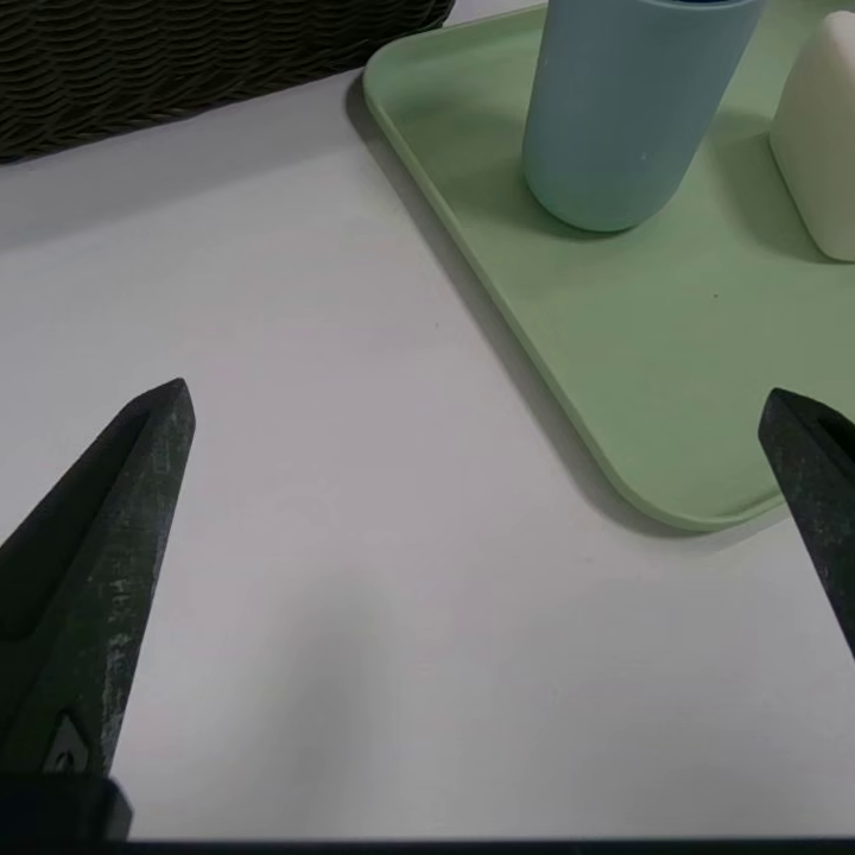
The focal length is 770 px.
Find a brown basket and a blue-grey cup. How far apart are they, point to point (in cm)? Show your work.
Brown basket: at (38, 75), depth ≈ 28.6 cm
Blue-grey cup: at (639, 57), depth ≈ 24.2 cm
Difference across the image ≈ 21.4 cm
Depth difference = 28.6 - 24.2 = 4.4 cm
Total distance = sqrt(difference across the image^2 + depth difference^2) = sqrt(21.4^2 + 4.4^2) = 21.8 cm
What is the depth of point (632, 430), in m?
0.27
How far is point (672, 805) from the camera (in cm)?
21.5
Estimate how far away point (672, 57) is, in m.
0.24
